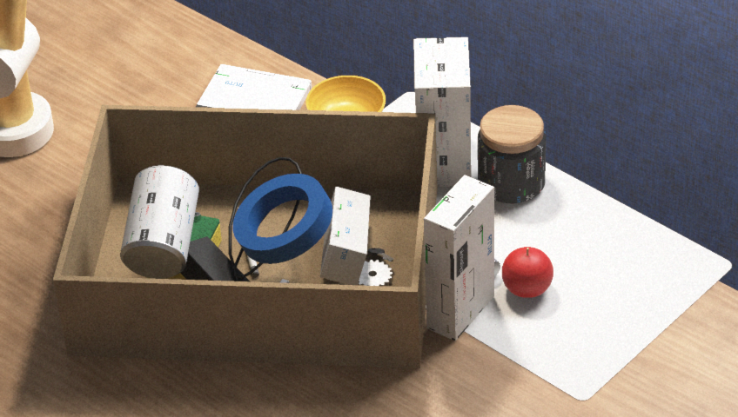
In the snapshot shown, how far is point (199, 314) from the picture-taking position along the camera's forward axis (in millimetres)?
2375

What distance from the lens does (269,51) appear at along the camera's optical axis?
111.64 inches

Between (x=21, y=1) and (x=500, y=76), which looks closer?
(x=21, y=1)

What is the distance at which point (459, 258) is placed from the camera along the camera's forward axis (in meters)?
2.354

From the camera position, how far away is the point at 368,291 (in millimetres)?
2327

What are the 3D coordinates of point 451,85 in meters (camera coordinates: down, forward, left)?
(-0.144, 2.519, -0.096)

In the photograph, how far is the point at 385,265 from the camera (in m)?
2.510

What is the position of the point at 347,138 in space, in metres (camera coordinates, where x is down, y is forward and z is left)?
(-0.084, 2.570, 0.025)

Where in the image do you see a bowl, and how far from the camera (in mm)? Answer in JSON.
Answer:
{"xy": [346, 95], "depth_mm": 2743}

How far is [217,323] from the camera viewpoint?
7.814ft

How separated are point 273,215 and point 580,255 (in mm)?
372

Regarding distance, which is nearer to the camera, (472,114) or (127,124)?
(127,124)

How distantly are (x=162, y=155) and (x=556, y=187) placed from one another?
480mm

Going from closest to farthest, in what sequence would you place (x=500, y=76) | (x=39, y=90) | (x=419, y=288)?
(x=419, y=288), (x=39, y=90), (x=500, y=76)

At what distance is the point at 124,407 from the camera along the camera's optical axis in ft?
7.803

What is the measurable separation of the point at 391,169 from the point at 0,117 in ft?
1.627

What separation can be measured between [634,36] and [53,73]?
0.767m

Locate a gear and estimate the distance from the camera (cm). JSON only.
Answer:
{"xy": [375, 274], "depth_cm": 250.6}

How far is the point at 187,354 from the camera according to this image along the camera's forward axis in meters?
2.419
